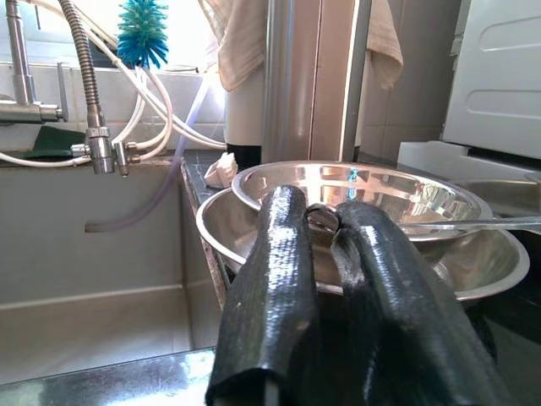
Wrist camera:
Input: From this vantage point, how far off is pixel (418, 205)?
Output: Roughly 228mm
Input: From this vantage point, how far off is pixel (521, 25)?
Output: Roughly 421mm
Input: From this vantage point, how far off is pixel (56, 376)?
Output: Roughly 125mm
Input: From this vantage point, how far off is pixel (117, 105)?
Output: Roughly 540mm
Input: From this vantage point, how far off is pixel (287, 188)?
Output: Roughly 101mm
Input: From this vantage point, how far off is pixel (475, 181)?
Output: Roughly 335mm
